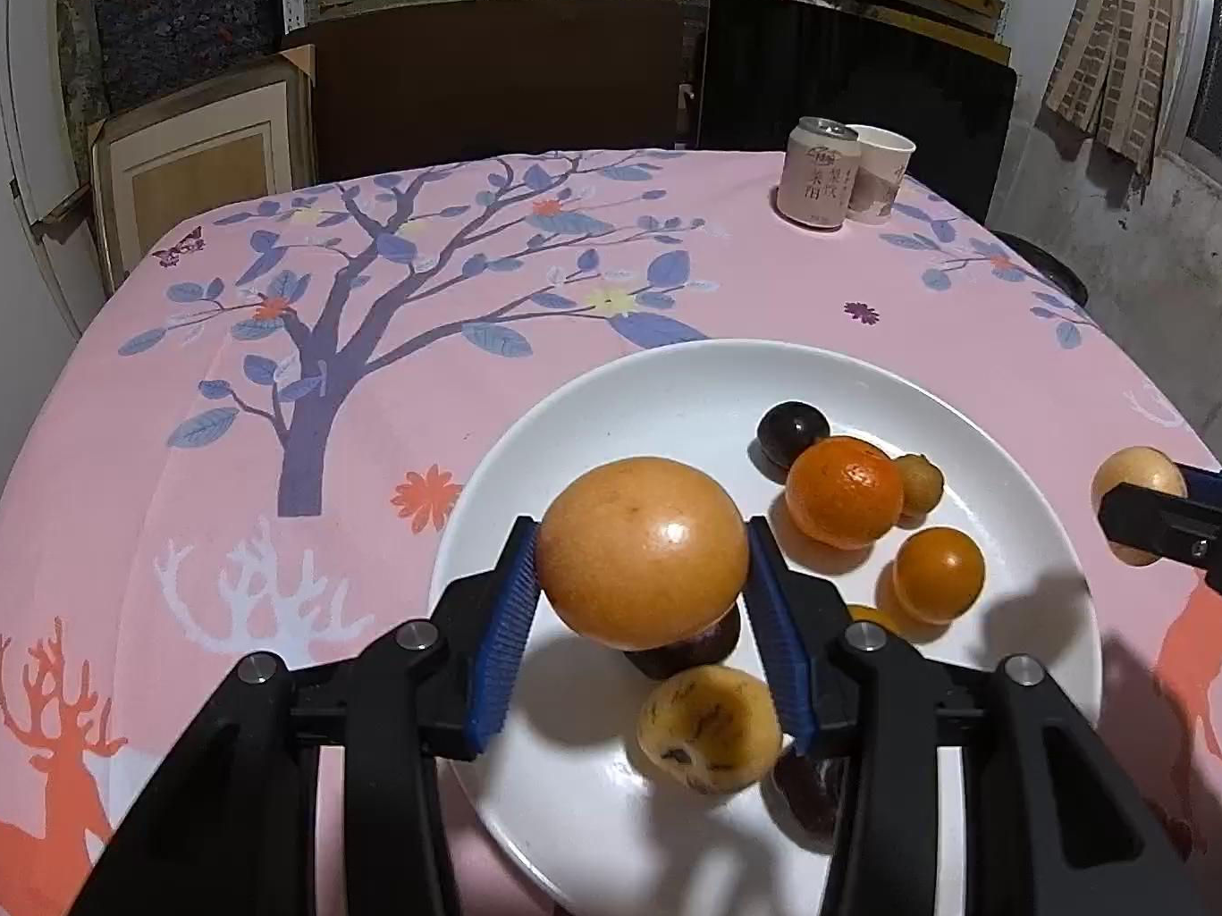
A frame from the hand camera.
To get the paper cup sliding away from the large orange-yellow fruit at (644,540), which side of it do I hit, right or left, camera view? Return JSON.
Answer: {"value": "left"}
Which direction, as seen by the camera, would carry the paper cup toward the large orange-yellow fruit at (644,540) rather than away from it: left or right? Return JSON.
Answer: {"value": "left"}
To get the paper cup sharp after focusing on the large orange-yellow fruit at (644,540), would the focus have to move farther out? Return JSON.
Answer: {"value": "yes"}
